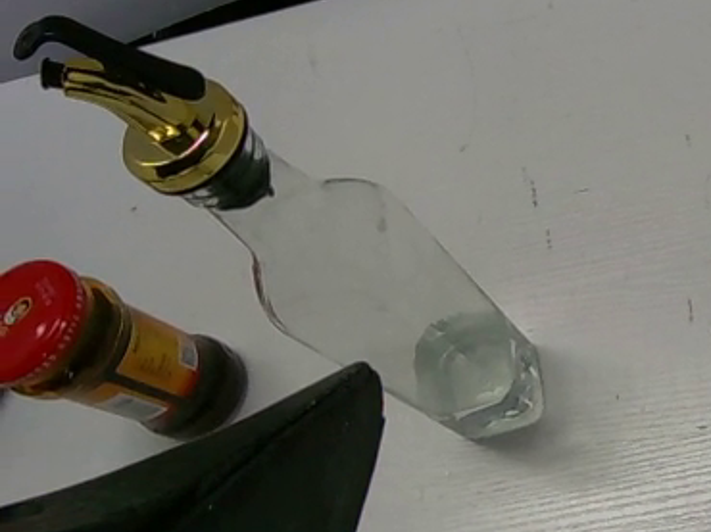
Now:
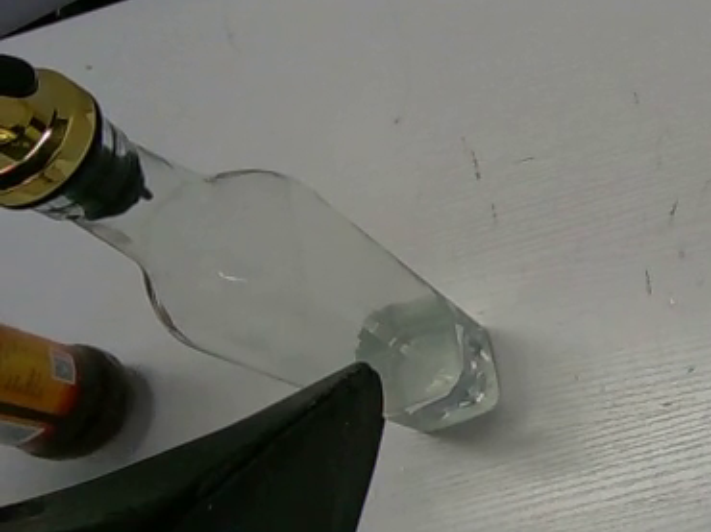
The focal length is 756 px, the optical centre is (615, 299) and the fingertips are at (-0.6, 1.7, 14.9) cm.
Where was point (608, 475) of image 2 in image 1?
[643, 491]
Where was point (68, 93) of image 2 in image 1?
[224, 100]
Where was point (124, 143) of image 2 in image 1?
[260, 148]
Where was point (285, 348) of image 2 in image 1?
[364, 346]
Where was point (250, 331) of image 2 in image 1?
[339, 328]
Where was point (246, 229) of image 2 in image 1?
[345, 231]
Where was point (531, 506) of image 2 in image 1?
[568, 515]
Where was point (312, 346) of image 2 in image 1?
[385, 346]
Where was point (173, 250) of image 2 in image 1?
[284, 245]
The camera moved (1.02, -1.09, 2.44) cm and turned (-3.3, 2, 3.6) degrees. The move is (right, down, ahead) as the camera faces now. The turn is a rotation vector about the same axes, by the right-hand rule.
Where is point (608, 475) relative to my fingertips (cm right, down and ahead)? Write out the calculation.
Same point in image 1: (643, 491)
Lens distortion: small
With the camera's turn undone = (643, 491) rotated by (3.3, -2, -3.6) degrees = (627, 444)
Shift in y = 444 - 475 = -31 px
Pixels from centre = 444 - 299 = 145 px
Depth = (focal length × move down - pixels from centre × move ahead) / shift = (756 × (-1.09) - 145 × 2.44) / (-31) = (-824.04 - 353.8) / (-31) = -1177.84 / (-31) = 38.0 cm
Right of the camera = (x - centre x) × depth / focal length = (608 - 615) × 38.0 / 756 = -0.4 cm
Down from the camera = (y - centre y) × depth / focal length = (475 - 299) × 38.0 / 756 = 8.8 cm
From the fingertips = (right, down, depth) - fingertips = (-0.4, 8.8, 38.0) - (-0.6, 1.7, 14.9) = (0.2, 7.1, 23.1) cm
Between the fingers? no
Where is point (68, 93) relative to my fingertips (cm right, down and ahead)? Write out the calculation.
Same point in image 1: (224, 100)
Lens distortion: small
With the camera's turn undone = (224, 100) rotated by (3.3, -2, -3.6) degrees = (170, 75)
Shift in x = 170 - 68 = 102 px
Pixels from centre = 170 - 615 = -445 px
Depth = (focal length × move right - pixels from centre × move ahead) / shift = (756 × 1.02 - (-445) × 2.44) / 102 = (771.12 - (-1085.8)) / 102 = 1856.92 / 102 = 18.2 cm
Right of the camera ≈ -13.4 cm
Down from the camera ≈ -5.1 cm
From the fingertips = (right, down, depth) - fingertips = (-13.4, -5.1, 18.2) - (-0.6, 1.7, 14.9) = (-12.8, -6.8, 3.3) cm
Between the fingers? no
